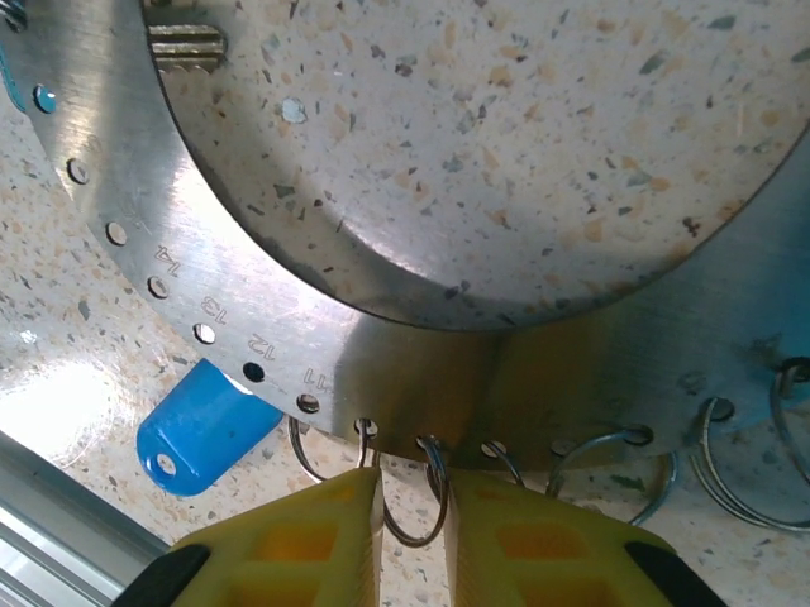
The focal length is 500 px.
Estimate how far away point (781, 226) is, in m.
0.06
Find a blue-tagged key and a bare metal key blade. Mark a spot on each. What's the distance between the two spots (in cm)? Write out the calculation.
Blue-tagged key: at (209, 424), depth: about 10.6 cm
Bare metal key blade: at (187, 46), depth: about 8.3 cm
Offset across the image: about 6.9 cm
Depth offset = 10.6 - 8.3 = 2.3 cm
Straight-line distance = sqrt(offset across the image^2 + depth offset^2) = sqrt(6.9^2 + 2.3^2) = 7.3 cm
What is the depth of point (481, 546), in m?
0.06
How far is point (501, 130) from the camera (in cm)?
7.2
